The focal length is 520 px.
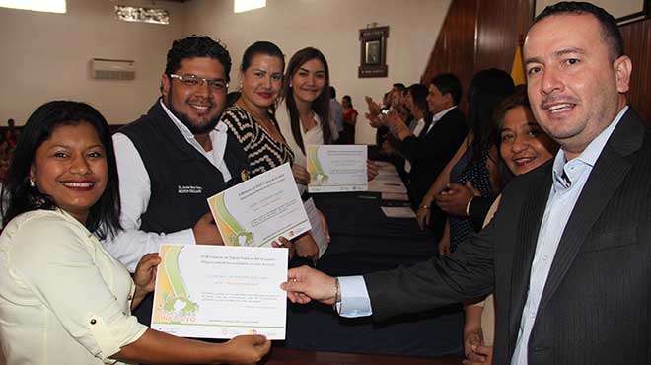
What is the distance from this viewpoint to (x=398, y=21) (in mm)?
9406

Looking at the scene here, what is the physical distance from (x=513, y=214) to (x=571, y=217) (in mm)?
206

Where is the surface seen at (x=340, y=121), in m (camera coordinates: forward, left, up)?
(7.97, -0.24, 0.93)

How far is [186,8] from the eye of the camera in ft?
47.8

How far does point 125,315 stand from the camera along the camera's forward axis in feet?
3.91

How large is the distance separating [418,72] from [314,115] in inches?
255

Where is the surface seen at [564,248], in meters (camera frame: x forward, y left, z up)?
(1.03, -0.47, -0.13)

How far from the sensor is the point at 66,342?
1174mm

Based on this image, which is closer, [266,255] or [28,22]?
[266,255]

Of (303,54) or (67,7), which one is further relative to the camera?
(67,7)

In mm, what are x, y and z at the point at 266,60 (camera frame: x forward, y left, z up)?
(2484, 281, 584)

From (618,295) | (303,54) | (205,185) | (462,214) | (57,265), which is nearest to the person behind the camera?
(618,295)

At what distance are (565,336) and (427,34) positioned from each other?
8561 mm

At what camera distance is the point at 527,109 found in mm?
1886

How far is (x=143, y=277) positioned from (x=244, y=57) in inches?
55.9

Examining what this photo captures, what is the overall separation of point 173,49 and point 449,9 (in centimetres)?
740

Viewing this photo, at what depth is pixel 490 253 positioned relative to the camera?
4.73ft

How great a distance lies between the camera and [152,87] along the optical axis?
1424 centimetres

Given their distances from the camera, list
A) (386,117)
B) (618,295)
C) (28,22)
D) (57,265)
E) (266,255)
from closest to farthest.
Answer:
(618,295) → (57,265) → (266,255) → (386,117) → (28,22)

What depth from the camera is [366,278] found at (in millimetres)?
1560

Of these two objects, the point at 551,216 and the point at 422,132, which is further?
the point at 422,132

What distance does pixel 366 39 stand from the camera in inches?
391

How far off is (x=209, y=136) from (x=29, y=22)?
12.5 meters
